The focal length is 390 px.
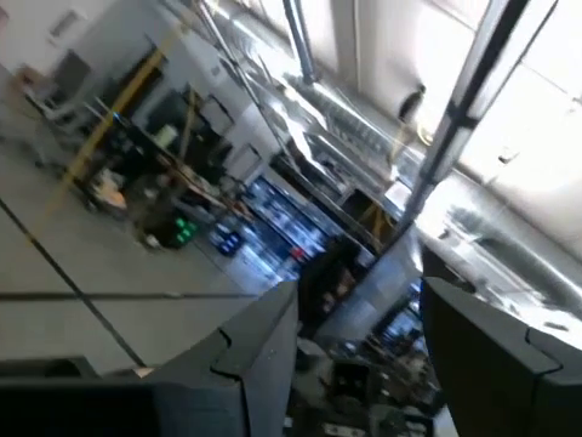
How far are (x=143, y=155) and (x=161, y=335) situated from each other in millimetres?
2190

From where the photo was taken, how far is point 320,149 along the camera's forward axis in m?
5.623

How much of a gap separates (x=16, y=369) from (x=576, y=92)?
3.016 meters

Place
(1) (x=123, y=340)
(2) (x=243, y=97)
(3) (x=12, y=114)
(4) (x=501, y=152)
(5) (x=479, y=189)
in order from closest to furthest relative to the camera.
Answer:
1. (1) (x=123, y=340)
2. (4) (x=501, y=152)
3. (5) (x=479, y=189)
4. (3) (x=12, y=114)
5. (2) (x=243, y=97)

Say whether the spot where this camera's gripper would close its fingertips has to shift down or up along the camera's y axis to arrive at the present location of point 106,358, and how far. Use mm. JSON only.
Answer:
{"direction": "down", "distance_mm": 797}

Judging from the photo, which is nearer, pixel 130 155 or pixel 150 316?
pixel 150 316

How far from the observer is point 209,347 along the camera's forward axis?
0.069 meters

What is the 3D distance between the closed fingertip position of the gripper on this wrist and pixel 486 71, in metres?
2.071

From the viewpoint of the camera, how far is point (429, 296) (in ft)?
0.312

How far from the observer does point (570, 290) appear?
3769 mm

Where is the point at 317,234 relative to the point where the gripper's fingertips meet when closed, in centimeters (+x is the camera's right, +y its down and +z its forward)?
(35.1, 20.7, 532.5)

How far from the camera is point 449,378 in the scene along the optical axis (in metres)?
0.085

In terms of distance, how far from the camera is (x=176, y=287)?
13.592 ft

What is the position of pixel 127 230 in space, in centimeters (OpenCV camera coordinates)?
(-179.6, 12.9, 447.8)

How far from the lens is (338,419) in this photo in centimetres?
40.5

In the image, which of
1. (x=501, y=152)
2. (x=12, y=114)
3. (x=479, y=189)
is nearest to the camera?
(x=501, y=152)

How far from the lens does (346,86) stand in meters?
4.255

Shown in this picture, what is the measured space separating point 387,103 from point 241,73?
7.126ft

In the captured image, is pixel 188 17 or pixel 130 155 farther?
pixel 188 17

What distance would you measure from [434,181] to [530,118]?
836mm

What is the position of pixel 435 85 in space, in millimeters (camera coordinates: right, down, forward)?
(1216, -1112, 3212)

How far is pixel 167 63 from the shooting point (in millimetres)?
4898

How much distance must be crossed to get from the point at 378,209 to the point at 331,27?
2.569 metres

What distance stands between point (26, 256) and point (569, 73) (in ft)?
11.751

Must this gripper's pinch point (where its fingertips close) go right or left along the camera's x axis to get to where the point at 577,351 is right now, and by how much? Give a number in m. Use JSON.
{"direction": "right", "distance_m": 0.029}

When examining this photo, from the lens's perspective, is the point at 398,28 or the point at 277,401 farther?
the point at 398,28

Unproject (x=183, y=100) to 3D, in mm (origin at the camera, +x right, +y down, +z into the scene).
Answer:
(-1299, -1442, 4905)
